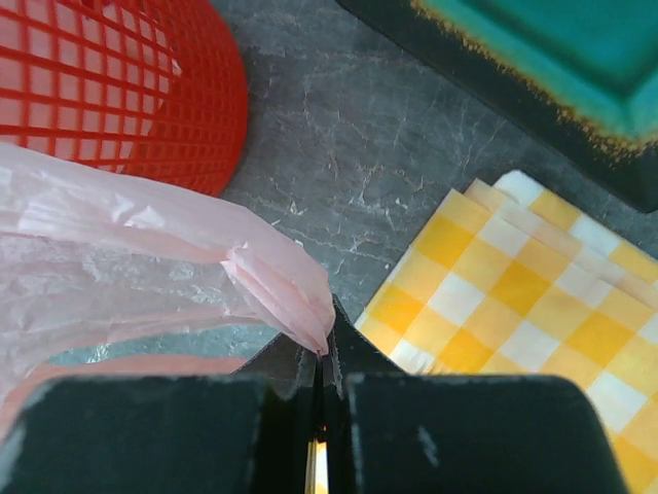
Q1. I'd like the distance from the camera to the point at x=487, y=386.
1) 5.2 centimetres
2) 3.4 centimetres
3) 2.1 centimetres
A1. 2

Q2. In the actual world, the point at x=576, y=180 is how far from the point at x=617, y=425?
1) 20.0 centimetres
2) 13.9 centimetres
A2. 2

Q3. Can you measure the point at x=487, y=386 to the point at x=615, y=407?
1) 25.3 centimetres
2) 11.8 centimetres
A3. 1

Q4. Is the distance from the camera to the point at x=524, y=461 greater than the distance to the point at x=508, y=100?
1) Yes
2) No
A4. 2

